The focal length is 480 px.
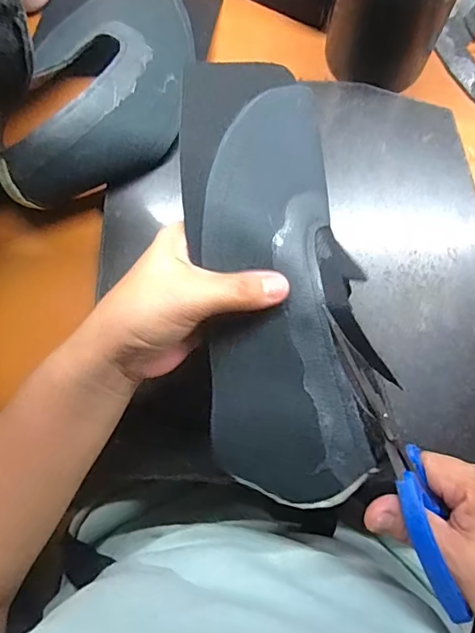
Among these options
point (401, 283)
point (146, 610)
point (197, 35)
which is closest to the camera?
point (146, 610)

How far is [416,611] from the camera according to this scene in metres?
0.285

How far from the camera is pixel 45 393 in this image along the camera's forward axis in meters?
0.283

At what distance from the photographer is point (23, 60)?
253 millimetres

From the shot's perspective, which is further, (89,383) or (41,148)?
(41,148)

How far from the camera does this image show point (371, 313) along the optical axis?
365 millimetres

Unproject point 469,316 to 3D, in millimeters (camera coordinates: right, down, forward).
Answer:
(179, 0, 360)

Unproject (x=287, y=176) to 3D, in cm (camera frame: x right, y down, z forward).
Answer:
(3.1, -8.7, 28.7)

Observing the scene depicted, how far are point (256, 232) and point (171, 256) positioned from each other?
5.1cm

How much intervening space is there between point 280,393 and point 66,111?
0.244 m

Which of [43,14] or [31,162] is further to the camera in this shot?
[43,14]

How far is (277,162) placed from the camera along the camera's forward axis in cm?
28.9

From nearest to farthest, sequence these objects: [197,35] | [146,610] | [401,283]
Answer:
[146,610] < [401,283] < [197,35]

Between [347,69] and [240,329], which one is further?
[347,69]

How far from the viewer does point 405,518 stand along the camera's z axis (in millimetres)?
265

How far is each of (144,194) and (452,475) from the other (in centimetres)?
30.5

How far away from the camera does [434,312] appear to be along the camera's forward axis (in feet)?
1.192

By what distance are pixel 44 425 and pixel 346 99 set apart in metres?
0.338

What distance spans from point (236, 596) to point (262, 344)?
14.7cm

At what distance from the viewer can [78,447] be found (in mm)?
307

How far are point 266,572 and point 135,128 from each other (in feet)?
1.069

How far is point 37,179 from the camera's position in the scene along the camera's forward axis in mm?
352

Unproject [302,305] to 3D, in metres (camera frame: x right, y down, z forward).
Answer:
(0.037, -0.007, 0.270)
